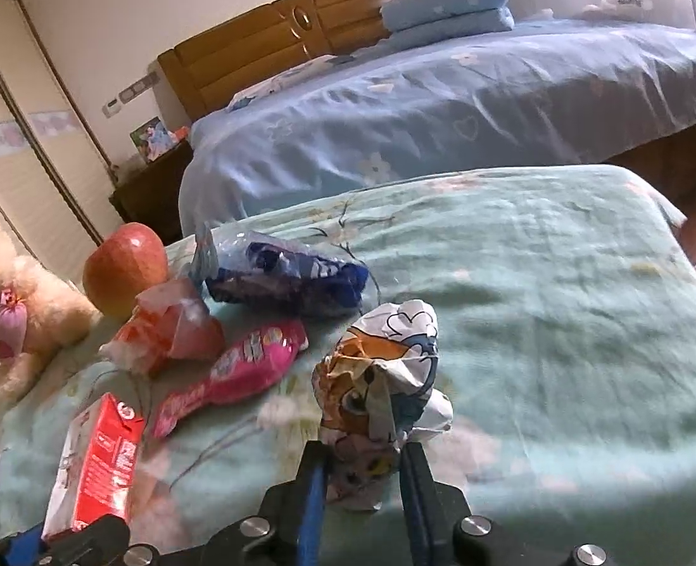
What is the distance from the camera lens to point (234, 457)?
0.536ft

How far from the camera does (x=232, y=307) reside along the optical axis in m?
0.266

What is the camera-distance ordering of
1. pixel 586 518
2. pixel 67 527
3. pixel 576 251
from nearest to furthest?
pixel 586 518 → pixel 67 527 → pixel 576 251

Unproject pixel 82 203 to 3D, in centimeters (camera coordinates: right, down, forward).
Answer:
(-123.0, -43.0, 149.7)

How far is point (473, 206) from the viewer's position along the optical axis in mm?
250

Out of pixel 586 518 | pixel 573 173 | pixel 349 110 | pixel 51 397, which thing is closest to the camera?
pixel 586 518

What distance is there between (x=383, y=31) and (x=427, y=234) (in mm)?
2601

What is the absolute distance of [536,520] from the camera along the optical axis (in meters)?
0.091

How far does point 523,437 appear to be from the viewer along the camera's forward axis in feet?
0.396

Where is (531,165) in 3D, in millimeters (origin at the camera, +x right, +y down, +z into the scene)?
(273, -189, 533)

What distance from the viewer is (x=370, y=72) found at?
0.569 m

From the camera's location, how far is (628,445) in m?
0.098

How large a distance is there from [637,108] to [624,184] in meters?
0.598

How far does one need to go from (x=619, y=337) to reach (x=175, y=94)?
2.513 meters

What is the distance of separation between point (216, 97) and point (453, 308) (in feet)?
7.745

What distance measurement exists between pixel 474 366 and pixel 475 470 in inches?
1.94

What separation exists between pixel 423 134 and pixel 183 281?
37.7cm

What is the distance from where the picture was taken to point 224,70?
79.81 inches

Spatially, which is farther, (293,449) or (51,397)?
(51,397)

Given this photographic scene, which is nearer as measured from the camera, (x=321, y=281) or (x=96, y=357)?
(x=321, y=281)

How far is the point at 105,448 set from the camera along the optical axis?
0.159 metres

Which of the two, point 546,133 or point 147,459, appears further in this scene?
point 546,133

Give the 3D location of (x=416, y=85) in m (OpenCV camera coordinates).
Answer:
(0.093, -0.285, 0.500)
